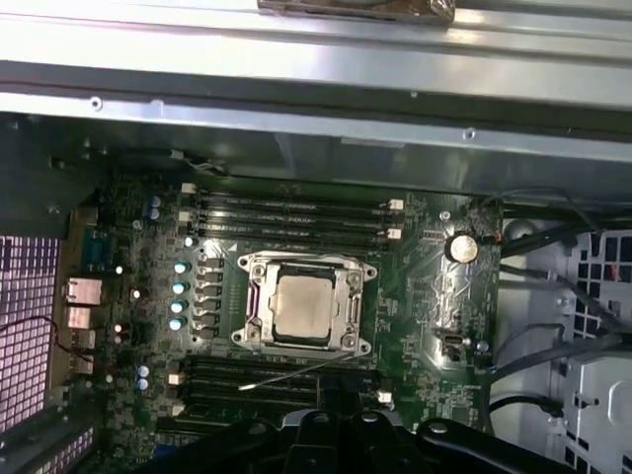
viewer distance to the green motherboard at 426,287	29.4 centimeters
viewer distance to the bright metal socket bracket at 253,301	28.9 centimeters
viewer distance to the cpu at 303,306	28.6 centimeters
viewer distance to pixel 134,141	22.5 centimeters
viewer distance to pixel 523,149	14.5 centimeters
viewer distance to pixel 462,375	29.3 centimeters
